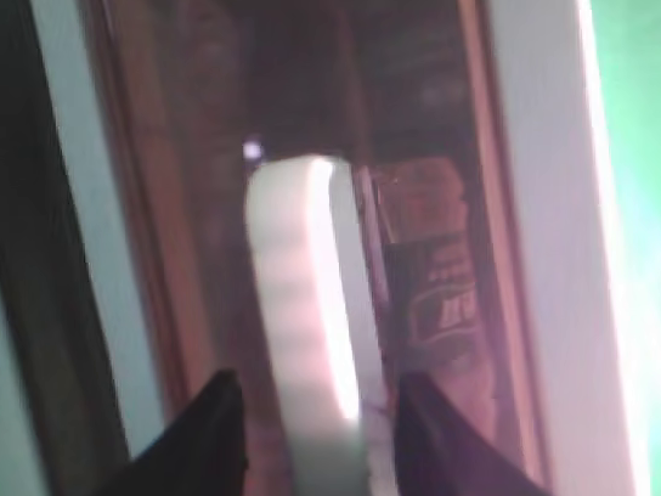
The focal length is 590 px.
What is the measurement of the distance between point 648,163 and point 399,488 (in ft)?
0.801

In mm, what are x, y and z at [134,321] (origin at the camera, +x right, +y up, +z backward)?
(-42, -16, -126)

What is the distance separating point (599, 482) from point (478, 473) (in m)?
0.037

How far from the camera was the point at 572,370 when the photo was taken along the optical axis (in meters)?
0.103

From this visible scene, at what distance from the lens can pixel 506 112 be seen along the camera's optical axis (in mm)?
99

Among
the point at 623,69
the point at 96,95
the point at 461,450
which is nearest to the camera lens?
the point at 461,450

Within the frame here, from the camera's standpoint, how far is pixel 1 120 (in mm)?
131

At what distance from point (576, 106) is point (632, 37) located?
0.760 ft

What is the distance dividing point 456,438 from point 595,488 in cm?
3.3

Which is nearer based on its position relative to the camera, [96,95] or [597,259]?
[597,259]

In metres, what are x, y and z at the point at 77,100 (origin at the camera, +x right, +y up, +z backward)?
(-0.052, 0.030, -0.122)

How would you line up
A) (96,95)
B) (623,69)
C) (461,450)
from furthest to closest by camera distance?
(623,69), (96,95), (461,450)

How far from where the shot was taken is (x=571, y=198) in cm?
9.8

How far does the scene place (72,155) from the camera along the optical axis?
0.404 feet

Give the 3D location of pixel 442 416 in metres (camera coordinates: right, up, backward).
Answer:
(0.018, -0.027, -0.098)

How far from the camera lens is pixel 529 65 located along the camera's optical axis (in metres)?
0.097

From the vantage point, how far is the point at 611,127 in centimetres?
29.6

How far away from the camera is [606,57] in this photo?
0.292 m

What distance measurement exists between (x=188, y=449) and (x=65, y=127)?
0.241ft

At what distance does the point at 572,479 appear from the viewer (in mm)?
106

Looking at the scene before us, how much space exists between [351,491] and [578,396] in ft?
0.138

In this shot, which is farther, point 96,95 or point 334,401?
point 96,95

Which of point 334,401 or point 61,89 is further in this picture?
point 61,89
